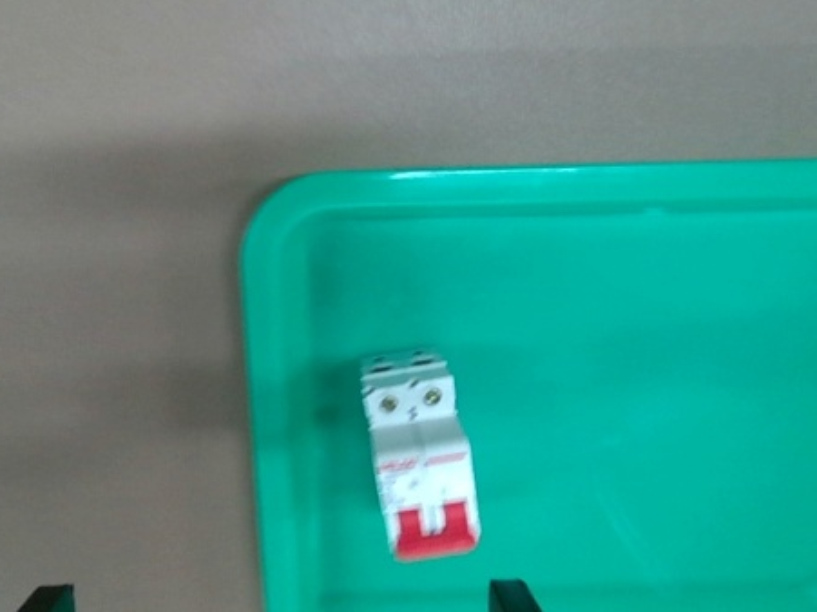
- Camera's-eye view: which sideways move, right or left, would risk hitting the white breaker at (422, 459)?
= right
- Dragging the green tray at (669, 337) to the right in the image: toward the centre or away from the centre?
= away from the centre
